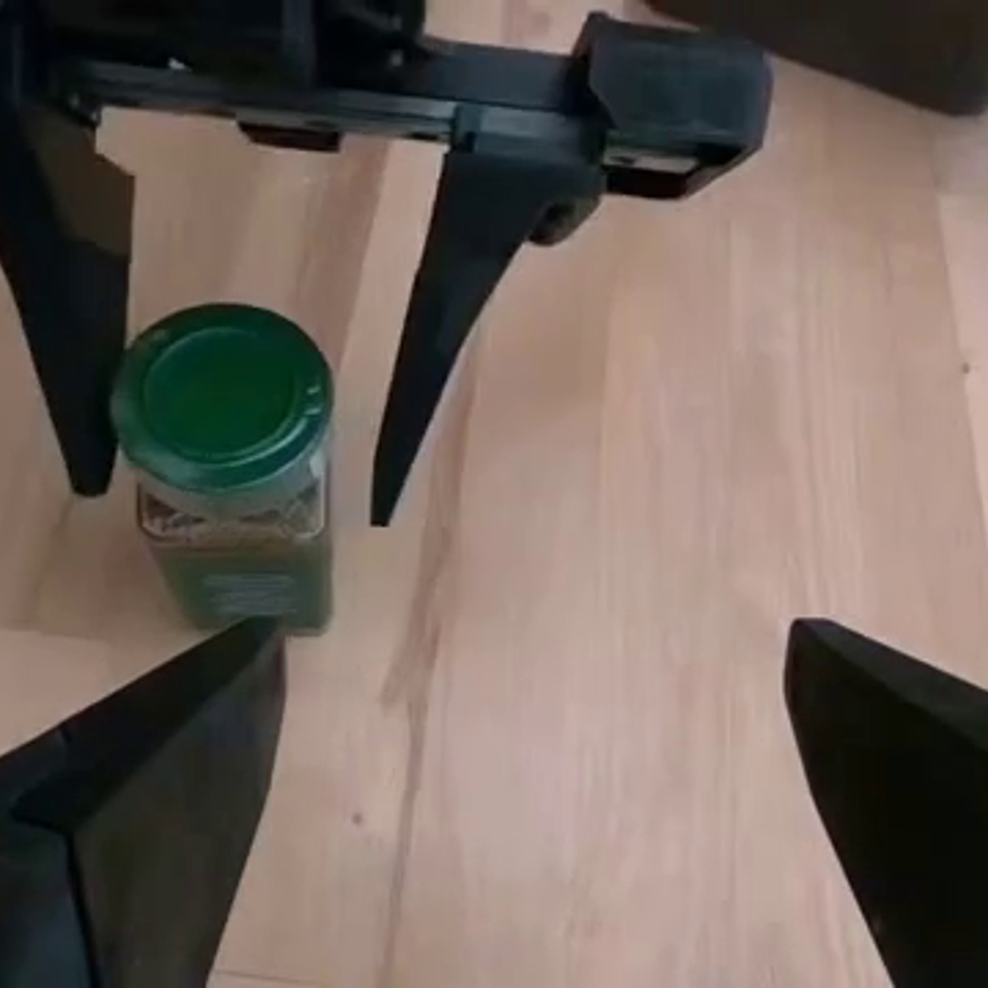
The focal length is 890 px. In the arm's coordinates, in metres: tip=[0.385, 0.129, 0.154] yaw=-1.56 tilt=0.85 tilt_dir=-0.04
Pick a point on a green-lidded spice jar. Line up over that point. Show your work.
Green-lidded spice jar: at (223, 374)
Where the gripper would land: (456, 829)
Offset right in the picture ≈ -0.054 m
Offset up in the picture ≈ 0.073 m
Picture right, in the arm's axes = (cos(yaw), sin(yaw)) = (cos(-1.56), sin(-1.56)) = (0.011, -1.000)
Picture up, in the arm's axes = (-sin(yaw), cos(yaw)) = (1.000, 0.011)
Move = offset right · picture right + offset up · picture up = -0.054 · (0.011, -1.000) + 0.073 · (1.000, 0.011) = (0.072, 0.055) m
New position = tip + move = (0.385, 0.129) + (0.072, 0.055) = (0.457, 0.184) m
Distance to move = √(0.072² + 0.055²) = 0.091 m
Lined up before moving (within 0.02 m)? 0.091 ≥ 0.02, so no
